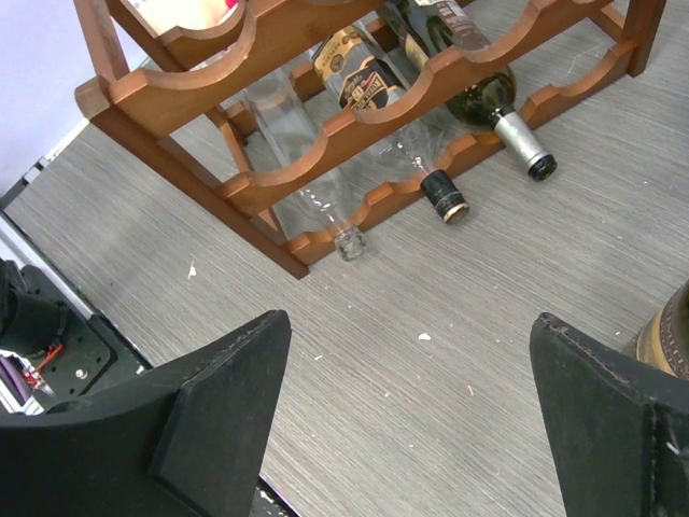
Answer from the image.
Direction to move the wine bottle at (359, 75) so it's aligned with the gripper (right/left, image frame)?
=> right
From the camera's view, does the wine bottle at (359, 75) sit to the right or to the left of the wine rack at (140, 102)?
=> right
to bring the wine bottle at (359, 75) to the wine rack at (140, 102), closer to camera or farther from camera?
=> closer
